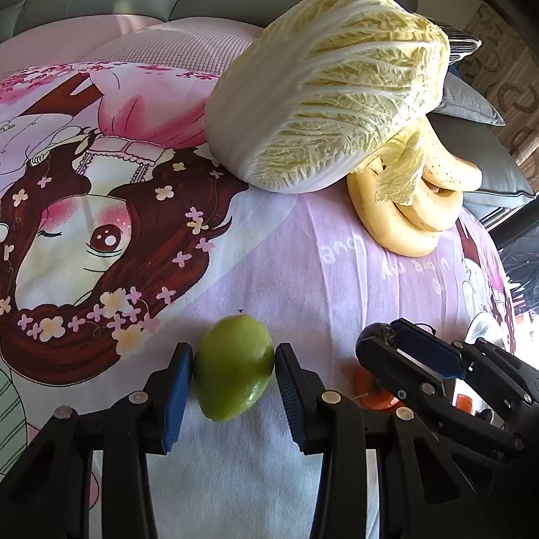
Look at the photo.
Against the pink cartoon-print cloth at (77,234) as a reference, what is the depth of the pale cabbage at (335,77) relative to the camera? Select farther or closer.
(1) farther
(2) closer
2
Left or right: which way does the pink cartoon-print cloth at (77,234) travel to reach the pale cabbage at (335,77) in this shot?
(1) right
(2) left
1
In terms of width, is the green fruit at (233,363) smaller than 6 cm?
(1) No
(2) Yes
2
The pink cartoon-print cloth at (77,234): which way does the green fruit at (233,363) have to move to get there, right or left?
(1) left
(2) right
1
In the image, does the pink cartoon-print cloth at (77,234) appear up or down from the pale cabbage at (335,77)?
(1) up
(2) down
2
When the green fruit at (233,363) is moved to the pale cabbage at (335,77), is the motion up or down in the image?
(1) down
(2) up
2
